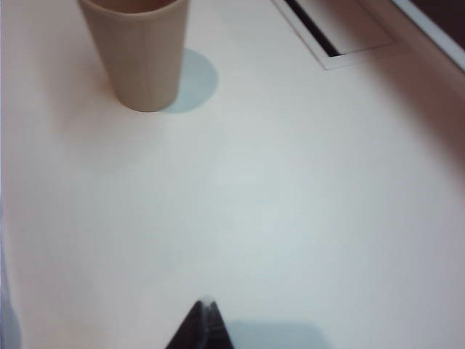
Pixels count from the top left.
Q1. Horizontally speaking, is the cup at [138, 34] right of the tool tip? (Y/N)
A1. N

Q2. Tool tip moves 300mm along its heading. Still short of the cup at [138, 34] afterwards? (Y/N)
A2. N

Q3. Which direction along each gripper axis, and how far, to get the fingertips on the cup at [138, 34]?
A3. left 56mm, up 47mm and forward 160mm

